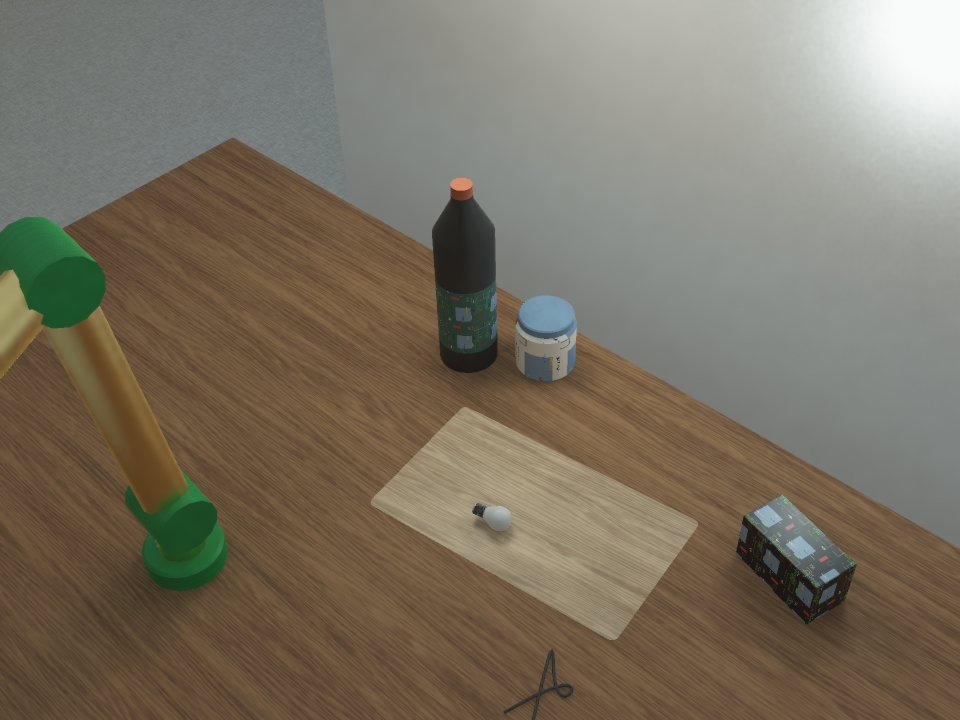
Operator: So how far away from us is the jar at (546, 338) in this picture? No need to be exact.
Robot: roughly 166 centimeters
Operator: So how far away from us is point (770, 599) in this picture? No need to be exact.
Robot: roughly 144 centimeters
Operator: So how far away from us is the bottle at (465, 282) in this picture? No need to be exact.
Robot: roughly 162 centimeters
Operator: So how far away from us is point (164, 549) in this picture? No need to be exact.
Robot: roughly 140 centimeters
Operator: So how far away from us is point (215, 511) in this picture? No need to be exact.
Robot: roughly 142 centimeters
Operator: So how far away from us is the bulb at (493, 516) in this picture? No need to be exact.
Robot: roughly 150 centimeters
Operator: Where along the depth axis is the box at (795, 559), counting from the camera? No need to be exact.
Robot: roughly 138 centimeters
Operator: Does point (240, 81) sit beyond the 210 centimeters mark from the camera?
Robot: yes
